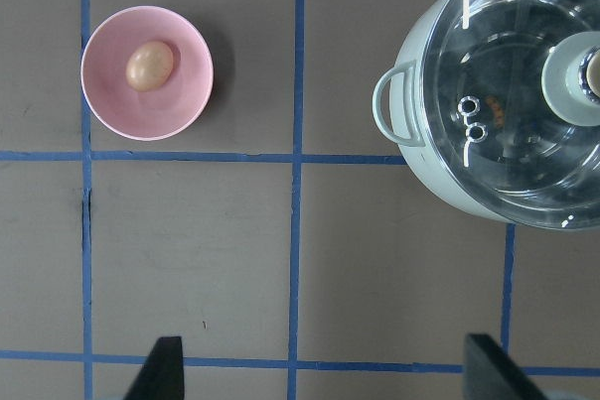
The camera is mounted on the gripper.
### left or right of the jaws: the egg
Left.

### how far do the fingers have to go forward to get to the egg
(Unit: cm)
35.2 centimetres.

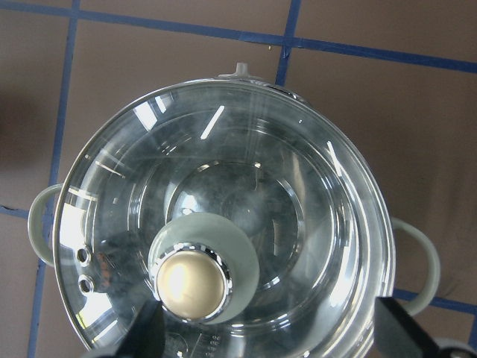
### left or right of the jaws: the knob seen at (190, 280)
Left.

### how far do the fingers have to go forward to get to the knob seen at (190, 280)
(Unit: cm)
2.3 centimetres.

